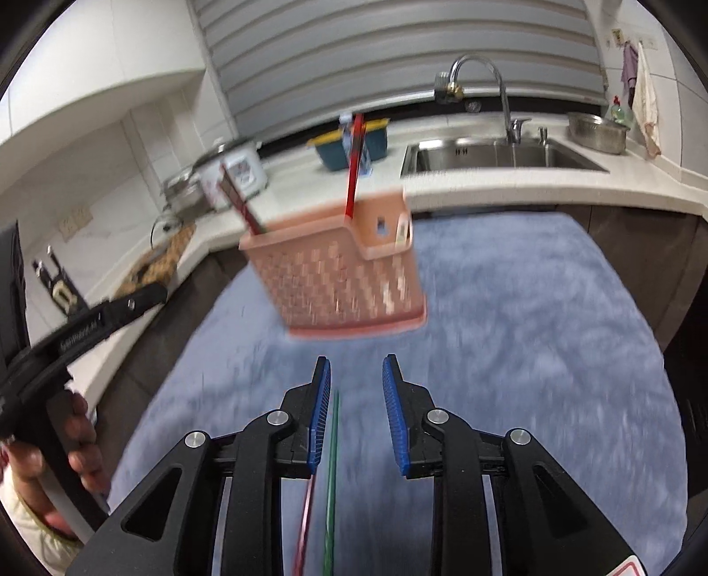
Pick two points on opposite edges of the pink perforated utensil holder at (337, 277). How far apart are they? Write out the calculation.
True size: about 15.6 cm
Opposite edges: (320, 208), (346, 337)
Size in pixels = sqrt((346 - 320)^2 + (337 - 208)^2) = 132 px
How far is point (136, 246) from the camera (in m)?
0.927
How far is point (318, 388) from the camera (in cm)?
9.1
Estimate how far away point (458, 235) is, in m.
0.432
